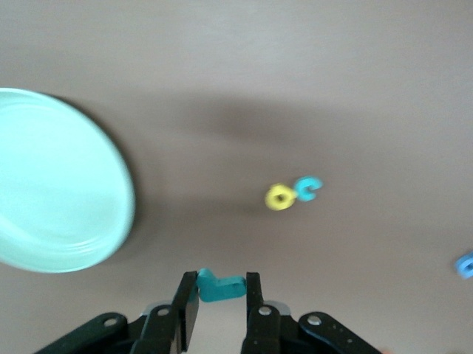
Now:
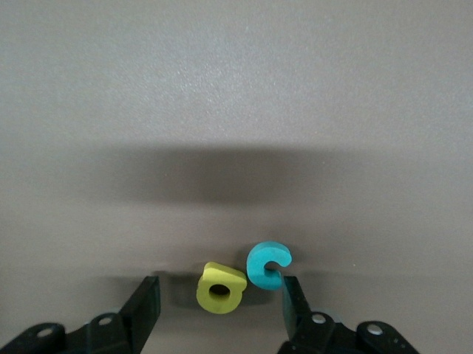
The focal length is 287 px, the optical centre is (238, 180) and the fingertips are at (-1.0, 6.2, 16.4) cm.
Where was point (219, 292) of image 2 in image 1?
[279, 199]
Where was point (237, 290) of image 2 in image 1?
[291, 198]
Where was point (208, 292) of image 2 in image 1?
[272, 199]
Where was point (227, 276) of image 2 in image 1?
[285, 191]
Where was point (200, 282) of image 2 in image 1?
[267, 193]
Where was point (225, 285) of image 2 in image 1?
[283, 195]
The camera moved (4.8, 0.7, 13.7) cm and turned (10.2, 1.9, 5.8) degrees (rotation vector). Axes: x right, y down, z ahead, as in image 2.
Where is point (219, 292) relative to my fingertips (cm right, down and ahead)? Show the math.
Same point in image 1: (279, 199)
Lens distortion: small
With the camera's turn undone = (279, 199) rotated by (-10.2, -1.9, -5.8) degrees = (275, 247)
Shift in x = 275 - 219 = 56 px
Pixels from centre = 275 - 238 = 37 px
Depth = (focal length × move right - pixels from centre × move ahead) / shift = (287 × 4.8 - 37 × 13.7) / 56 = (1377.6 - 506.9) / 56 = 870.7 / 56 = 15.5 cm
Right of the camera = (x - centre x) × depth / focal length = (219 - 238) × 15.5 / 287 = -1.0 cm
Down from the camera = (y - centre y) × depth / focal length = (292 - 180) × 15.5 / 287 = 6.0 cm
From the fingertips = (right, down, depth) - fingertips = (-1.0, 6.0, 15.5) - (-1.0, 6.2, 16.4) = (0.0, -0.2, -0.9) cm
Between the fingers? yes
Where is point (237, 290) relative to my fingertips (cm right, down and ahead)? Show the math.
Same point in image 1: (291, 198)
Lens distortion: small
With the camera's turn undone = (291, 198) rotated by (-10.2, -1.9, -5.8) degrees = (287, 245)
Shift in x = 287 - 237 = 50 px
Pixels from centre = 287 - 238 = 49 px
Depth = (focal length × move right - pixels from centre × move ahead) / shift = (287 × 4.8 - 49 × 13.7) / 50 = (1377.6 - 671.3) / 50 = 706.3 / 50 = 14.1 cm
Right of the camera = (x - centre x) × depth / focal length = (237 - 238) × 14.1 / 287 = 0.0 cm
Down from the camera = (y - centre y) × depth / focal length = (290 - 180) × 14.1 / 287 = 5.4 cm
From the fingertips = (right, down, depth) - fingertips = (0.0, 5.4, 14.1) - (-1.0, 6.2, 16.4) = (1.0, -0.8, -2.3) cm
Between the fingers? yes
